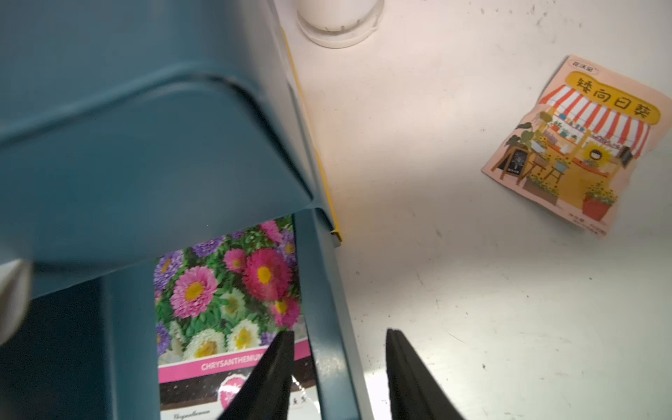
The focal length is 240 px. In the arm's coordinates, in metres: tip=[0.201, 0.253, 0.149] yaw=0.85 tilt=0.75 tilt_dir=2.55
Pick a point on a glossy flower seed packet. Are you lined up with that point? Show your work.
Glossy flower seed packet: at (225, 298)
Where the gripper would land, going straight down: (354, 307)
Error right in the image ≈ -0.087 m
Error up in the image ≈ 0.011 m
Image right, in the arm's axes = (cos(yaw), sin(yaw)) = (cos(0.85), sin(0.85)) = (0.660, 0.751)
Image up, in the arm's axes = (-sin(yaw), cos(yaw)) = (-0.751, 0.660)
Move = error right × image right + error up × image up = -0.087 × (0.660, 0.751) + 0.011 × (-0.751, 0.660) = (-0.066, -0.058) m
Goal = tip + move = (0.201, 0.253) + (-0.066, -0.058) = (0.135, 0.195) m
Length of the move = √((-0.066)² + (-0.058)²) = 0.088 m
Lined up (within 0.02 m)? 0.088 ≥ 0.02, so no
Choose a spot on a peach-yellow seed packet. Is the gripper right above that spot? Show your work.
Peach-yellow seed packet: at (578, 146)
Where the gripper would land, going straight down: (354, 307)
Error right in the image ≈ 0.237 m
Error up in the image ≈ 0.151 m
Image right, in the arm's axes = (cos(yaw), sin(yaw)) = (cos(0.85), sin(0.85)) = (0.660, 0.751)
Image up, in the arm's axes = (-sin(yaw), cos(yaw)) = (-0.751, 0.660)
Move = error right × image right + error up × image up = 0.237 × (0.660, 0.751) + 0.151 × (-0.751, 0.660) = (0.043, 0.278) m
Goal = tip + move = (0.201, 0.253) + (0.043, 0.278) = (0.244, 0.531) m
Length of the move = √(0.043² + 0.278²) = 0.281 m
Lined up (within 0.02 m)? 0.281 ≥ 0.02, so no
